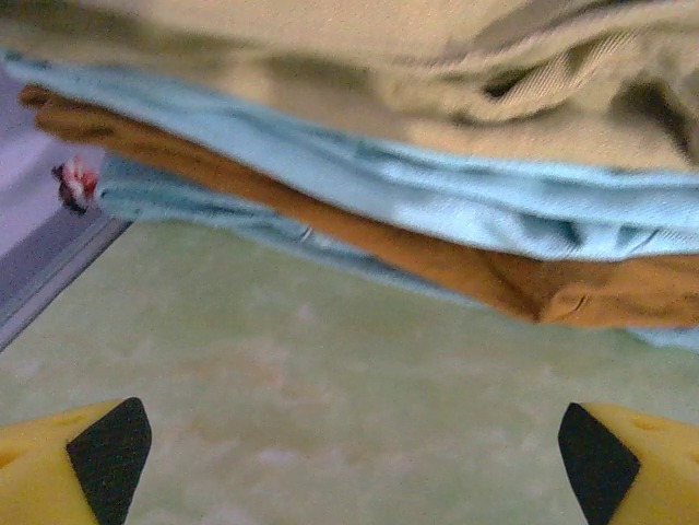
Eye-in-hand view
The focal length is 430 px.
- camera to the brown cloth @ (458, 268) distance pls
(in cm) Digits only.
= 19.6
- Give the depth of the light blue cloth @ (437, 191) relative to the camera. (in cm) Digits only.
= 17.1
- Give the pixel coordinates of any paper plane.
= Can't see any paper plane
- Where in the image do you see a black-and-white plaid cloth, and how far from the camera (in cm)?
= No black-and-white plaid cloth in view
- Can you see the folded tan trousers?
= Yes
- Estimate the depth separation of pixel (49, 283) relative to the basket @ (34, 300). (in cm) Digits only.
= Can't see any basket
